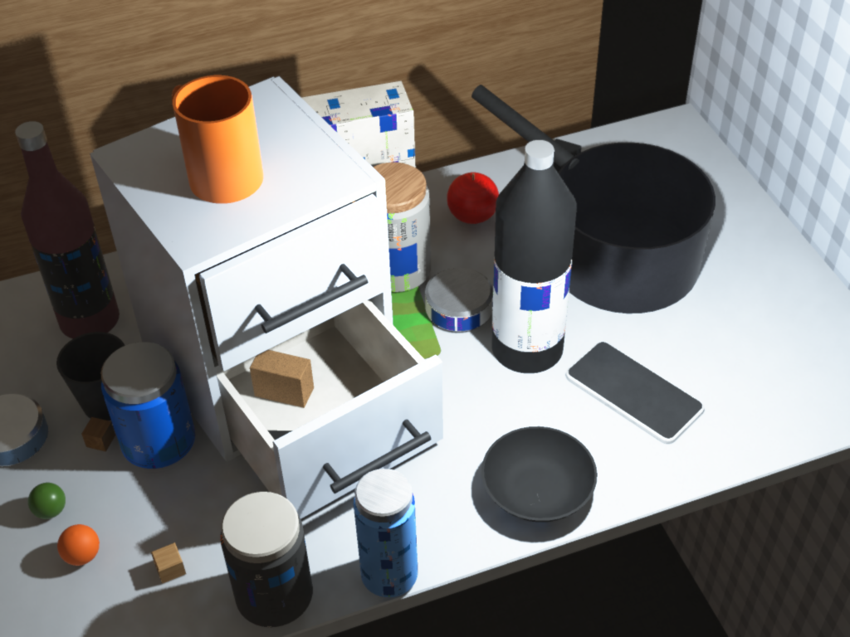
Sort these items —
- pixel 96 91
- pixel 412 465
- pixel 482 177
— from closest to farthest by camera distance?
1. pixel 412 465
2. pixel 482 177
3. pixel 96 91

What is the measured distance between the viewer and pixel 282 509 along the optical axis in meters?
1.218

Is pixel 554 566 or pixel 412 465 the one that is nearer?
pixel 412 465

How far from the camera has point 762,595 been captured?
2090mm

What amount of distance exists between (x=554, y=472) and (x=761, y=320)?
0.358 metres

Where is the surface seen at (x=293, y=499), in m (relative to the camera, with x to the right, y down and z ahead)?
(-0.139, 0.192, 1.325)

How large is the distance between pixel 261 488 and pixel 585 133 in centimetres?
74.5

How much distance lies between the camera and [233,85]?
1.241 metres

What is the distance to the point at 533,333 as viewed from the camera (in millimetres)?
1454

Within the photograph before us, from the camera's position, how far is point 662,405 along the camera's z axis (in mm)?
1460

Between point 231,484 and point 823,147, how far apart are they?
0.832m

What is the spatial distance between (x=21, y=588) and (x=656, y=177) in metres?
0.926

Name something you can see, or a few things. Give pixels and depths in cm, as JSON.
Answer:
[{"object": "phone", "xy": [635, 391], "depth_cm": 147.4}]

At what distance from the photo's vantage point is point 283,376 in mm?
1425

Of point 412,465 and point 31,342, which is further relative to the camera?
point 31,342

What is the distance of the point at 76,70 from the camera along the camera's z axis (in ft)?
6.027

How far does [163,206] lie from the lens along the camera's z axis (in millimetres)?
1263

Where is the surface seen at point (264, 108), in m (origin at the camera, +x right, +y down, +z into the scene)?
(-0.176, -0.230, 1.370)
